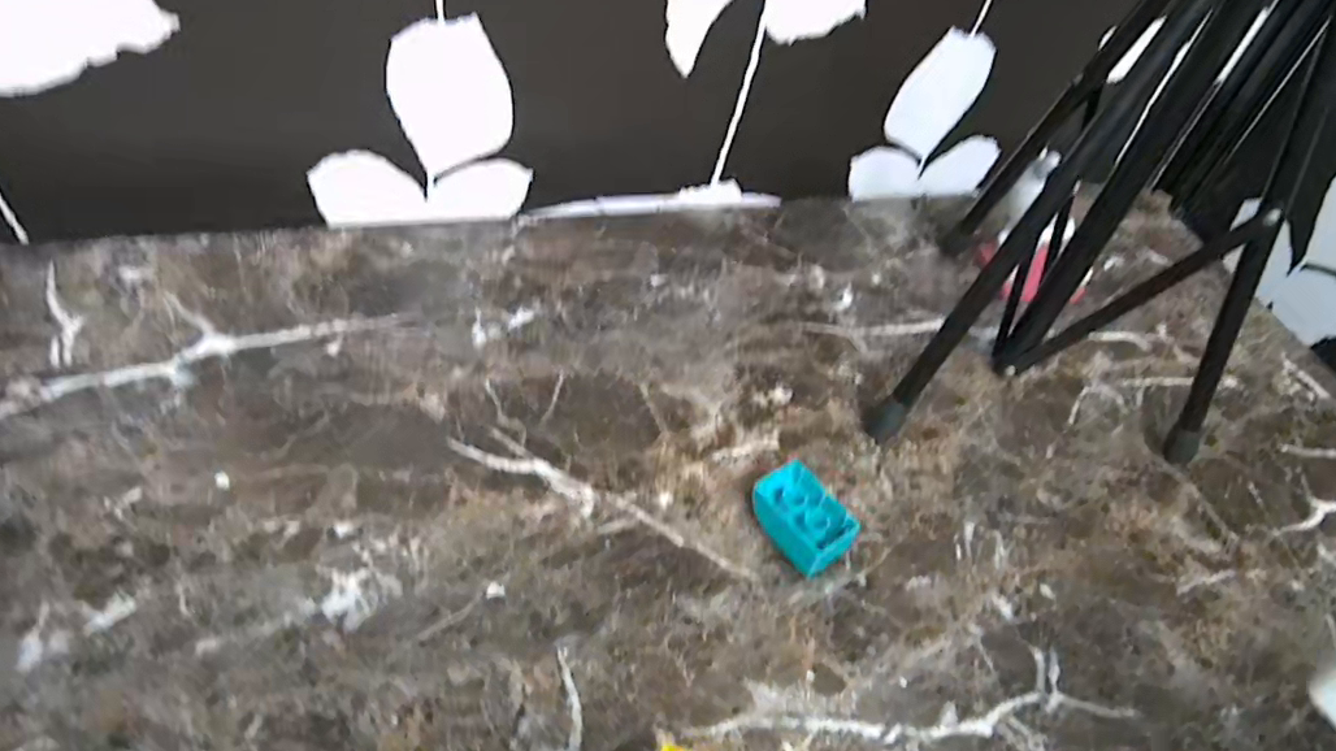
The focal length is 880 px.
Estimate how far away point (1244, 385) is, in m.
0.62
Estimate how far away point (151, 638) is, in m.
0.35
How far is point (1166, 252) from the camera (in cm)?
72.8
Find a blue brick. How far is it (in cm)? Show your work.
Location: (810, 522)
Edge pixels: (763, 477), (838, 556)
Apparent size = √((838 − 763)² + (556 − 477)²) = 109 px
Real size ≈ 5.3 cm
Depth = focal length × real size ÷ apparent size = 880 × 5.3 ÷ 109 = 42.8 cm
